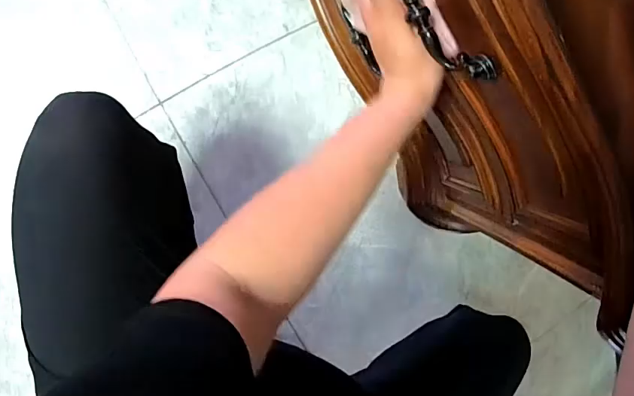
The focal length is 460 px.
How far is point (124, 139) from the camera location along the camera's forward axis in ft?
1.278

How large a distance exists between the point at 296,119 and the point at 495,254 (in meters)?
0.474

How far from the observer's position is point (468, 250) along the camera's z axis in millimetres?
846

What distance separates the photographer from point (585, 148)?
269 millimetres

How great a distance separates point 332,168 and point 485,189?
0.772 ft

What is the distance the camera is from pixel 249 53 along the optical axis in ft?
2.266

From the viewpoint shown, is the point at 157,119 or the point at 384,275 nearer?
the point at 157,119

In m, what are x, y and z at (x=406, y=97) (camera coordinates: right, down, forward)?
(0.075, -0.084, 0.378)

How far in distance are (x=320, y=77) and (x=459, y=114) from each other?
0.302 metres

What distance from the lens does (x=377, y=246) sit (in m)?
0.790

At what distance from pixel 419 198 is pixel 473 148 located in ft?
0.690

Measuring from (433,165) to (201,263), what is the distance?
43.2 centimetres

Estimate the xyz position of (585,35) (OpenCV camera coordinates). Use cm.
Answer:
(16.4, -10.0, 23.6)

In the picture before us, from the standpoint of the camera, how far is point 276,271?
334mm

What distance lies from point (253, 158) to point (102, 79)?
0.273m

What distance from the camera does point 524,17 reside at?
0.782 feet

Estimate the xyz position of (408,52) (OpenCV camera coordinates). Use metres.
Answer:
(0.079, -0.124, 0.375)

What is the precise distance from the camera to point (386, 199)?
0.776m

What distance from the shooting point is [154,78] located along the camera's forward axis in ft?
2.199
